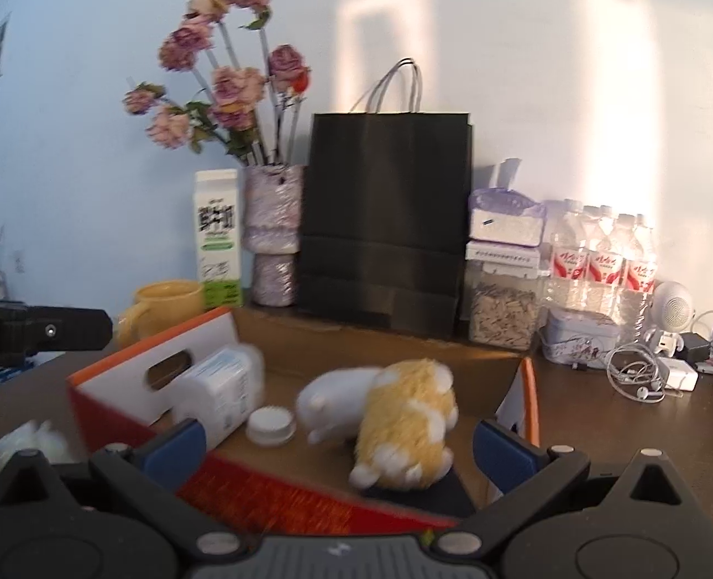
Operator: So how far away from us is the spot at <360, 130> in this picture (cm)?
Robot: ~60.2 centimetres.
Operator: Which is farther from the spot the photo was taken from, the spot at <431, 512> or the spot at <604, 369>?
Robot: The spot at <604, 369>.
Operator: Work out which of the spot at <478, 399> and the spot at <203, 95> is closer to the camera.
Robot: The spot at <478, 399>.
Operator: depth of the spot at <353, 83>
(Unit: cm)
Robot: ~68.3 centimetres.
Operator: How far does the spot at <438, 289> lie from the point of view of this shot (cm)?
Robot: ~59.2 centimetres.
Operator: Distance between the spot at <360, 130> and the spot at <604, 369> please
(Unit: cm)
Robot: ~50.6 centimetres.
